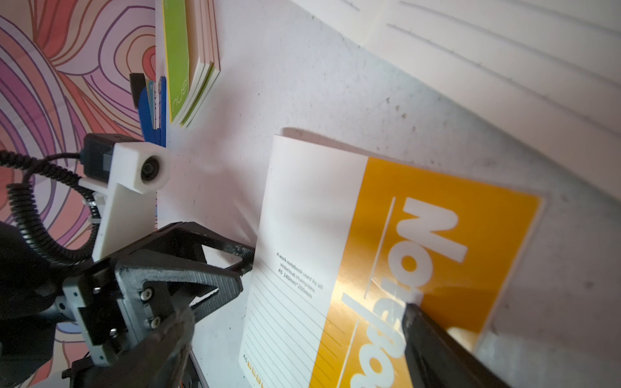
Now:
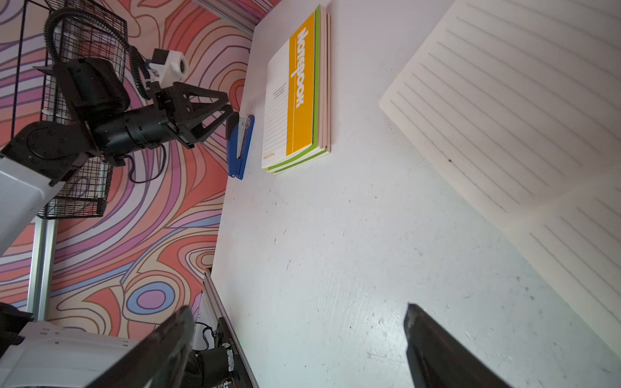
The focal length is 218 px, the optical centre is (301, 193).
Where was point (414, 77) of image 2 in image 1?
out of view
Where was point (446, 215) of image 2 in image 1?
[319, 67]
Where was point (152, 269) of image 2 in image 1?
hidden
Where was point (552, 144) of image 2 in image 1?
out of view
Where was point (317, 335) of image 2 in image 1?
hidden
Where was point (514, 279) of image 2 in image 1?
[388, 103]
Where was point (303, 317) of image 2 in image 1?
hidden
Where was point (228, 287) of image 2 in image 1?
hidden
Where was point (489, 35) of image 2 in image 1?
out of view
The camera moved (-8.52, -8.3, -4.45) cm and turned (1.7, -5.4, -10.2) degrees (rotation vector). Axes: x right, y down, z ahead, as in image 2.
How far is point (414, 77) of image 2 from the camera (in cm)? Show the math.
Match in image 1: out of view, so can't triangulate
Depth by eye ~ 21.5 cm
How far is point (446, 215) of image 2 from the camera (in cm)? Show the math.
Match in image 1: (319, 67)
Lens distortion: small, but non-square pixels can throw off triangulation
Depth by eye ~ 18.3 cm
